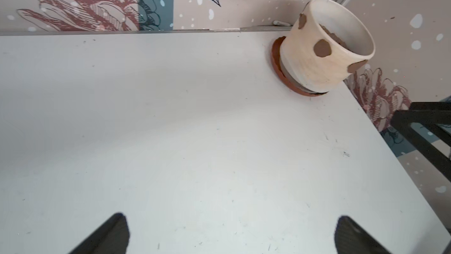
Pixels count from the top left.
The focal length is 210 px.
Q: need width of the ceramic pot @ (327, 47)
A: Looks like 9.8 inches.
Q: the depth at the ceramic pot @ (327, 47)?
A: Approximately 19.3 inches.
